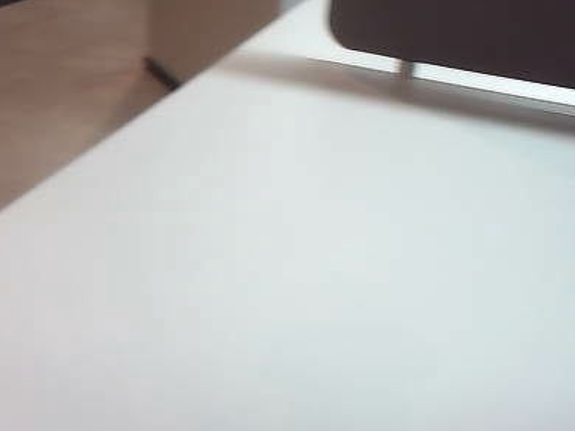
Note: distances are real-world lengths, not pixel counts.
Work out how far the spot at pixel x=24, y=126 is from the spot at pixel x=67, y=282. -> approx 190.5 centimeters
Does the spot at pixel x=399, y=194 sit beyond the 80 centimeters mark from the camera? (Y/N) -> N
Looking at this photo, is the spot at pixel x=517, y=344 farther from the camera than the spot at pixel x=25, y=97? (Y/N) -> N
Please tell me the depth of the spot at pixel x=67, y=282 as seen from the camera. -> 37.4 centimeters or so.
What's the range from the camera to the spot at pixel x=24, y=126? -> Approximately 213.2 centimeters.
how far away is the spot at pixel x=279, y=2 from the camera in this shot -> It's 192.1 centimeters away.
